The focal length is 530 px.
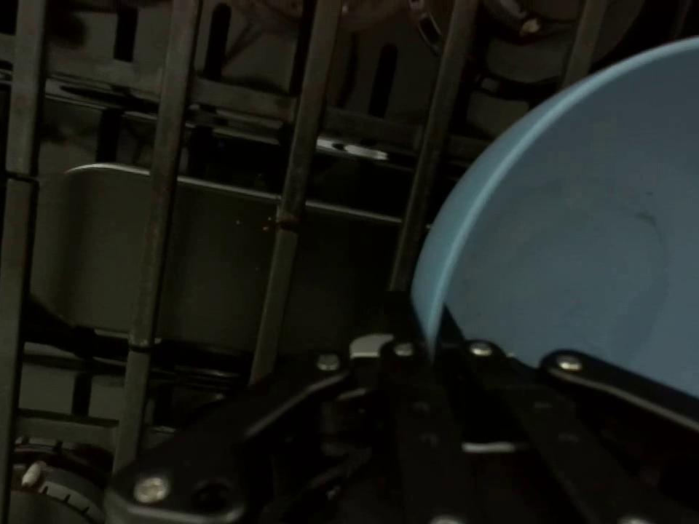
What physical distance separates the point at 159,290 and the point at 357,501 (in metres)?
0.15

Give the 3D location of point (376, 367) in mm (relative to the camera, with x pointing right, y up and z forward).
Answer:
(6, -25, 129)

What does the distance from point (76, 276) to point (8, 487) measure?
0.09 meters

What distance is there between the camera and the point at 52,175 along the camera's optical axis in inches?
8.74

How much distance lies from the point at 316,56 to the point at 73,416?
0.18m

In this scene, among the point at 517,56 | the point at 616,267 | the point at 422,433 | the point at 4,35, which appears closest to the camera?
the point at 422,433

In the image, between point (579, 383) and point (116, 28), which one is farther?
point (116, 28)

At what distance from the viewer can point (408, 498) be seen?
74 mm

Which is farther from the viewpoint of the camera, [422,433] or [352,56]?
[352,56]

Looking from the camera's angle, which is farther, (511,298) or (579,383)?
(511,298)

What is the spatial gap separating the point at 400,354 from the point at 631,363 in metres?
0.14

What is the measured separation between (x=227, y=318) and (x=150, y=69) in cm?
11.2

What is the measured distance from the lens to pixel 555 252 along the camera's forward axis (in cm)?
21.0

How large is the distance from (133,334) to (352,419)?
0.396 ft

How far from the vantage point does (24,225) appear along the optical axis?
0.631 ft

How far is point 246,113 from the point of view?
20.4cm

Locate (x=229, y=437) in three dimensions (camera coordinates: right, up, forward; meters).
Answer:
(-0.022, -0.032, 0.095)

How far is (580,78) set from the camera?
0.714ft

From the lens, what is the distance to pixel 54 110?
0.21m

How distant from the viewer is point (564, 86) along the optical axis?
217 mm

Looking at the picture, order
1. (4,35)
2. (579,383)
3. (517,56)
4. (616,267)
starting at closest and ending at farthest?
(579,383) → (4,35) → (616,267) → (517,56)

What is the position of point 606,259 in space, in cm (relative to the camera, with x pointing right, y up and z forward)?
(10.0, 0.1, 21.5)

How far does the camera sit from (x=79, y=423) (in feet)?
0.72
